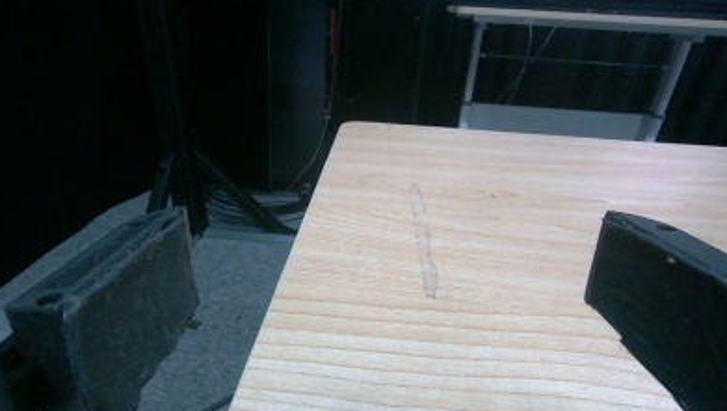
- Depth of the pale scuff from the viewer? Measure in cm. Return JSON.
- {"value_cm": 26.2}
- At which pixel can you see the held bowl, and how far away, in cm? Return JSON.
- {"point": null, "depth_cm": null}
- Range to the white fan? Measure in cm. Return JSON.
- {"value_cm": null}
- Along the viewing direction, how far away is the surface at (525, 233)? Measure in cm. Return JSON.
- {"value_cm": 28.9}
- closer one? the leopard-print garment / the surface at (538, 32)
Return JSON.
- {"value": null}
